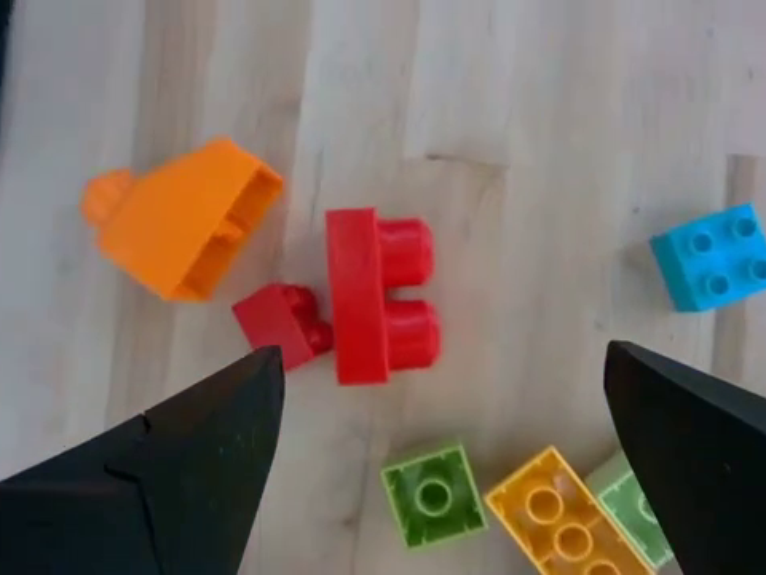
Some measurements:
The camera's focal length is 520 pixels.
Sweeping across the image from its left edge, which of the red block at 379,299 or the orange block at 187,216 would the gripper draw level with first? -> The orange block
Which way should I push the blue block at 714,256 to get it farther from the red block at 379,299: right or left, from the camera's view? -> Right
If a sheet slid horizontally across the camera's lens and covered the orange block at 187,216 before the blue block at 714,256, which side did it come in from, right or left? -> Left
